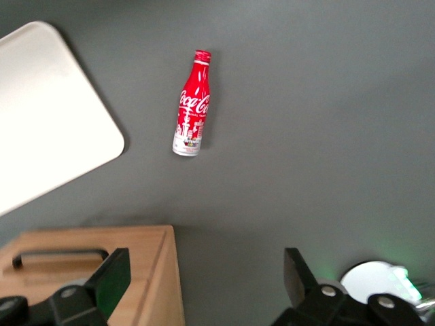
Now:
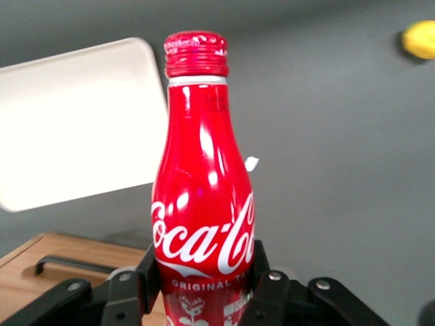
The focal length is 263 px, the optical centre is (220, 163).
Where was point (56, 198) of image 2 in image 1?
[25, 198]
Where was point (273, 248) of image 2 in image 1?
[238, 196]
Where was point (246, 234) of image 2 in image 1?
moved
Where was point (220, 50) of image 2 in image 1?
moved
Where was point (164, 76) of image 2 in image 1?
[79, 55]
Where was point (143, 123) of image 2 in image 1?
[76, 108]
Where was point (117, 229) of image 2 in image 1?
[89, 212]
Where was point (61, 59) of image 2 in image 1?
out of view
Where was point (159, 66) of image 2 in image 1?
[70, 46]
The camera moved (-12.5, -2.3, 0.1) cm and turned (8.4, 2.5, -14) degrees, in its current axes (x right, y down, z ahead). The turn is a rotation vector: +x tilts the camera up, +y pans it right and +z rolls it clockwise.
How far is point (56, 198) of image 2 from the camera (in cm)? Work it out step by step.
Same point in image 1: (25, 198)
Lens distortion: small
Without the rotation = (25, 198) rotated by (-8.4, -2.5, 14) degrees = (-5, 187)
Parallax in x = -5 − 56 = -61 px
Pixels from centre = -5 − 220 = -225 px
Depth = (focal length × move right − pixels from centre × move ahead) ÷ parallax = (263 × (-12.5) − (-225) × 0.1) ÷ (-61) = (-3287.5 − (-22.5)) ÷ (-61) = -3265 ÷ (-61) = 53.5 cm
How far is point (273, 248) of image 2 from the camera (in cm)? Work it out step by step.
Same point in image 1: (238, 196)
Lens distortion: small
Without the rotation = (238, 196) rotated by (-8.4, -2.5, 14) degrees = (213, 238)
Parallax in x = 213 − 273 = -60 px
Pixels from centre = 213 − 220 = -7 px
Depth = (focal length × move right − pixels from centre × move ahead) ÷ parallax = (263 × (-12.5) − (-7) × 0.1) ÷ (-60) = (-3287.5 − (-0.7)) ÷ (-60) = -3286.8 ÷ (-60) = 54.8 cm
